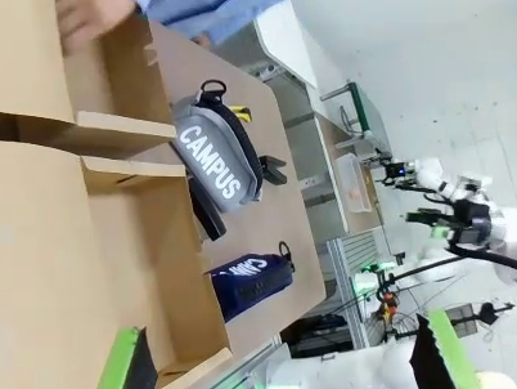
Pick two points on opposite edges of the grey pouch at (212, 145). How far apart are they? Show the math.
Actual span ≈ 20.6 cm
Edges: (190, 97), (240, 205)
Apparent span = √((240 − 190)² + (205 − 97)²) = 119 px
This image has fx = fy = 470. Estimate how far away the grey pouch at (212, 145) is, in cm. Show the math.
Distance = focal length × actual span ÷ apparent span = 470 × 20.6 ÷ 119 = 81.4 cm
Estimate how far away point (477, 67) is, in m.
3.231
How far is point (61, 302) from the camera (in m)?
0.328
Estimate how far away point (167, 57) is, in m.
0.774
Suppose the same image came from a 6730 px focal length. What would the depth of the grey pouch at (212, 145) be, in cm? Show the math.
Distance = focal length × actual span ÷ apparent span = 6730 × 20.6 ÷ 119 = 1165.0 cm
